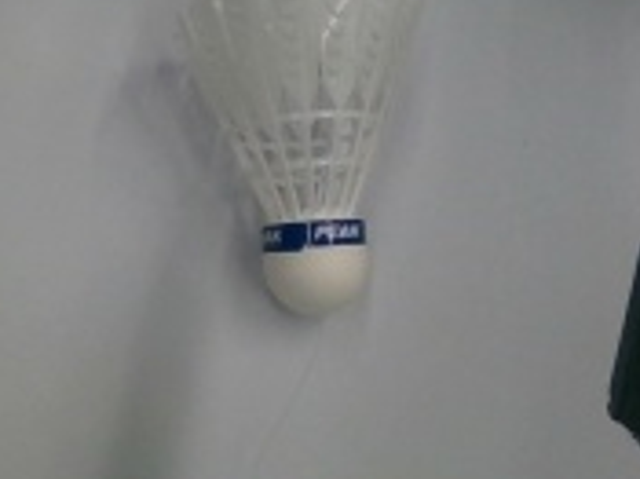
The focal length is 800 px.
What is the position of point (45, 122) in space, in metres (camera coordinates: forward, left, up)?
(0.209, 0.076, 0.032)

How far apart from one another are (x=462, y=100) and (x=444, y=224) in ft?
0.134

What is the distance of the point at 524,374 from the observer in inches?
8.76

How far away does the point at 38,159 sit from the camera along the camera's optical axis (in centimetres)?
20.6

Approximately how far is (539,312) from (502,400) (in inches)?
1.07

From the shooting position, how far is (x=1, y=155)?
203 mm

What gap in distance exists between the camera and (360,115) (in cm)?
19.0

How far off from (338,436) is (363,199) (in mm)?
65

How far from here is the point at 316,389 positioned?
20.5 cm

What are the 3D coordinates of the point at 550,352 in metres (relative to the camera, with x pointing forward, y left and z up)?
(0.227, -0.059, -0.030)

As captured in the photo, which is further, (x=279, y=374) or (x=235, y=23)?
(x=279, y=374)

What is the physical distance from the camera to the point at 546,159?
24.7cm

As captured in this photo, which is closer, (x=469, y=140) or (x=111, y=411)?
(x=111, y=411)

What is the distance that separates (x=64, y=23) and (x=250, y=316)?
101 mm

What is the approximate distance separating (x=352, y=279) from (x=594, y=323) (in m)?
0.076

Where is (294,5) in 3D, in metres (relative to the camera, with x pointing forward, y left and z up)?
(0.178, 0.006, 0.052)

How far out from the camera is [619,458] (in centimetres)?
22.2

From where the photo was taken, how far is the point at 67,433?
18.5cm

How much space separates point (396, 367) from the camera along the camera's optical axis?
21.3 cm

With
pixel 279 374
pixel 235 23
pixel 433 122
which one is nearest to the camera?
pixel 235 23

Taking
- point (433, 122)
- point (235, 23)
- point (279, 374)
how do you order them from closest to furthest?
point (235, 23) < point (279, 374) < point (433, 122)

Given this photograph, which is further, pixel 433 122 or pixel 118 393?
pixel 433 122

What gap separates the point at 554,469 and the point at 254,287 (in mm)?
87
